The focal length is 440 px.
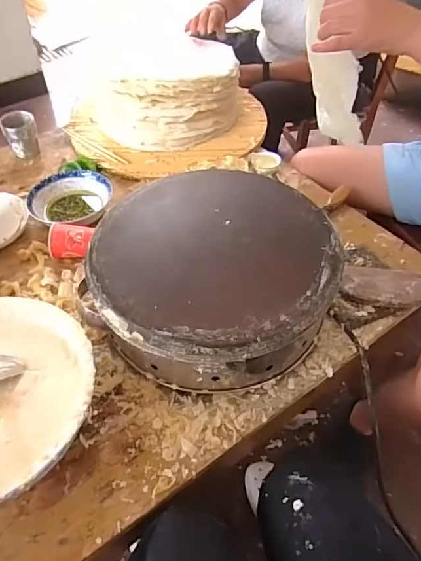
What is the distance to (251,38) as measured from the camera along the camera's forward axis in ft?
5.372

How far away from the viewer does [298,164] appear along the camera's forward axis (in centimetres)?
105.1

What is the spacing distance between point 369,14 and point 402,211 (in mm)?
548

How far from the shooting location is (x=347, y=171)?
39.04 inches

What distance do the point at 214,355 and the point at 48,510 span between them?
0.297 m

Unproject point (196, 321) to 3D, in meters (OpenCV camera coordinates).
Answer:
(-0.018, 0.053, 0.574)

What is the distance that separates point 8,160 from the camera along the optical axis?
1.110 m

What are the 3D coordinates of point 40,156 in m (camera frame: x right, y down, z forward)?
(-0.427, -0.310, 1.109)

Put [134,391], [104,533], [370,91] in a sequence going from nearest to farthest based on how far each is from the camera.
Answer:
1. [104,533]
2. [134,391]
3. [370,91]

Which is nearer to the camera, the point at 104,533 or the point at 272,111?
the point at 104,533

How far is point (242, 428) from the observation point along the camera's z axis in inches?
24.81

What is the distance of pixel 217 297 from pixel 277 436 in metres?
0.628

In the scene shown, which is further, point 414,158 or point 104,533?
point 414,158

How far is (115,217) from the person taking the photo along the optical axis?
71.7 cm

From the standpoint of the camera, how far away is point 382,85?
160.7 centimetres

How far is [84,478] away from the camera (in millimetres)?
596

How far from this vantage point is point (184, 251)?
2.138 feet

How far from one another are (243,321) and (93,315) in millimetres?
228

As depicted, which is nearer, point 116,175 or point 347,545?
point 347,545

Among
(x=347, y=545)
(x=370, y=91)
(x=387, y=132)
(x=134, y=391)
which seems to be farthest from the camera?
(x=387, y=132)

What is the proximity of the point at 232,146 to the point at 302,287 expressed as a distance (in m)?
0.592

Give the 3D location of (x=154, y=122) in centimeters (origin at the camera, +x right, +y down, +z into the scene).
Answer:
(-13.3, -37.7, 105.4)

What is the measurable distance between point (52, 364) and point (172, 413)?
0.612 feet
